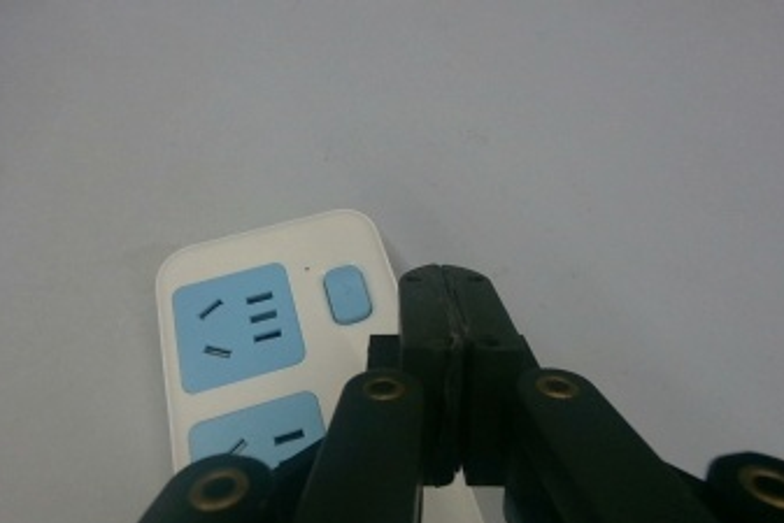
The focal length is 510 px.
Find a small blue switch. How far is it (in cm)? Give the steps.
Pixel: (347, 289)
Edges: (341, 268), (355, 323)
Size in the image = √((355 - 341)² + (323 - 268)²) = 57 px
Actual size ≈ 1.7 cm
Distance = focal length × actual size / size in the image = 510 × 1.7 / 57 = 15.2 cm
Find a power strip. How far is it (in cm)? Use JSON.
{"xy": [240, 338], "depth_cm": 14.2}
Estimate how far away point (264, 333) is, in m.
0.142
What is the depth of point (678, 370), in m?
0.168
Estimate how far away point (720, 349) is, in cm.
17.1
